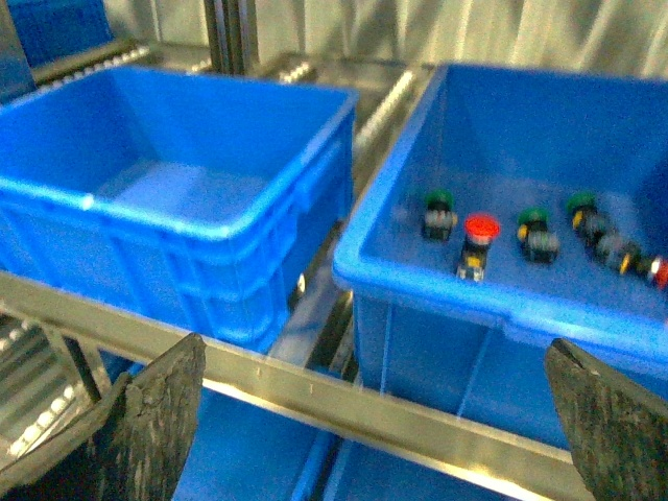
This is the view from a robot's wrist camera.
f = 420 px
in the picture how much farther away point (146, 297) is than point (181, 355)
333 mm
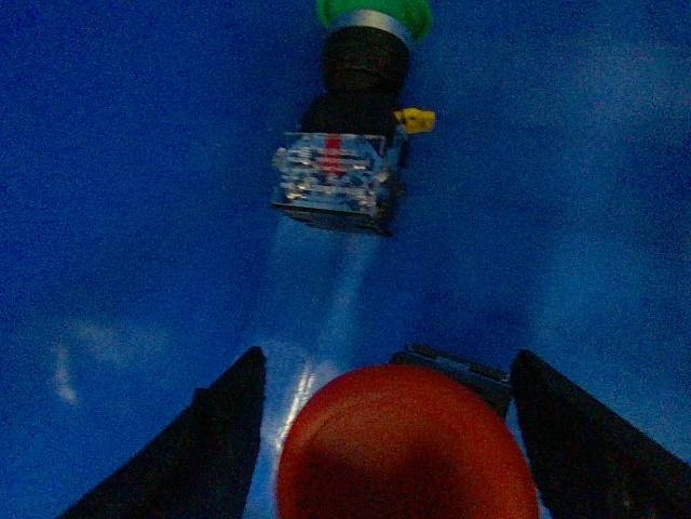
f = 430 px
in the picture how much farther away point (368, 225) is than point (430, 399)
74 mm
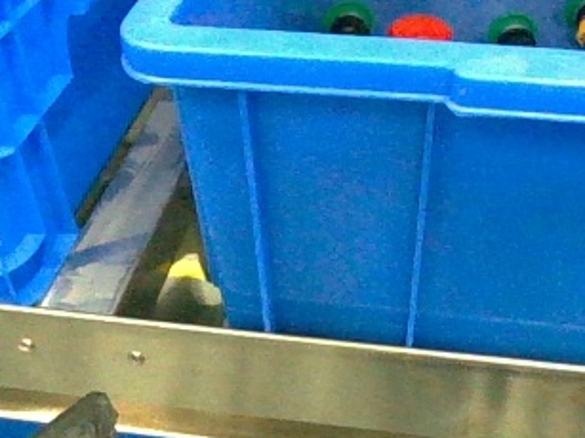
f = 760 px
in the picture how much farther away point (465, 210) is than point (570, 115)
56 mm
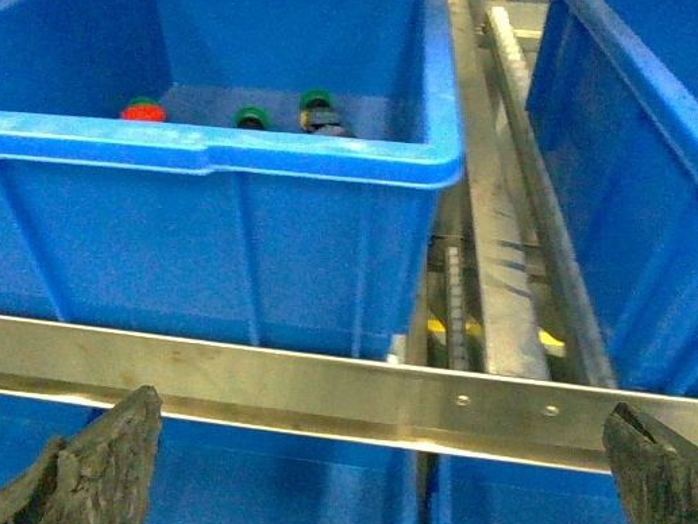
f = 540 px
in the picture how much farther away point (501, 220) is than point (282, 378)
152 mm
